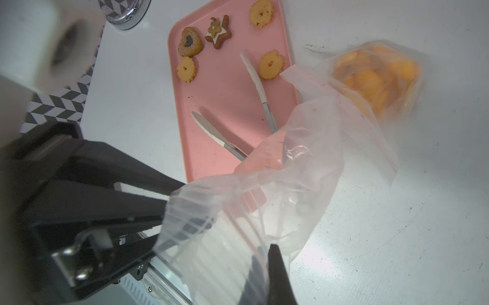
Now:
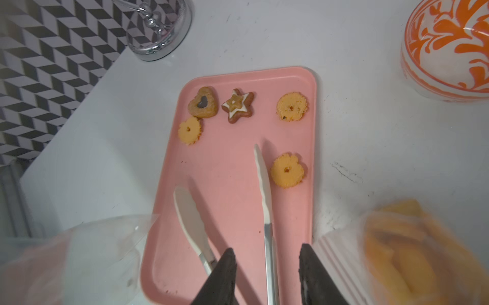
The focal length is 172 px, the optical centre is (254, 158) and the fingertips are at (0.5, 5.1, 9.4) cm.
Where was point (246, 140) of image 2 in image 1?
[233, 57]
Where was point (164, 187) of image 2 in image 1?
[183, 120]
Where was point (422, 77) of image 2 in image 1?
out of view
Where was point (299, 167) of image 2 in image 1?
[278, 57]
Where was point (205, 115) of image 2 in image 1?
[194, 52]
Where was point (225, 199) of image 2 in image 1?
[230, 109]
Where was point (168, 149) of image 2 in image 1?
[175, 91]
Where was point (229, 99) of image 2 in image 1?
[209, 27]
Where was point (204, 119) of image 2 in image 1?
[195, 56]
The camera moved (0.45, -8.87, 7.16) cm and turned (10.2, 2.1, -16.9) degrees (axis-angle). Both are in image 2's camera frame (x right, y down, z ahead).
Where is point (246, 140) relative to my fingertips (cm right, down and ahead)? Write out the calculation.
Same point in image 1: (233, 57)
Lens distortion: small, but non-square pixels can throw off triangulation
Depth ≈ 24.4 cm
Right of the camera ≈ -1.0 cm
Down from the camera ≈ -2.4 cm
Offset = (right, down, depth) − fingertips = (-1.0, -2.4, 24.4) − (0.5, 5.1, 9.4) = (-1.5, -7.5, 15.0) cm
Between the fingers? no
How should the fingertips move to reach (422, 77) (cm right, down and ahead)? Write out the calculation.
Same point in image 1: out of view, so can't triangulate
Depth ≈ 17.5 cm
Right of the camera ≈ 17.1 cm
Down from the camera ≈ -7.8 cm
Offset = (right, down, depth) − fingertips = (17.1, -7.8, 17.5) − (0.5, 5.1, 9.4) = (16.6, -12.9, 8.1) cm
Between the fingers? no
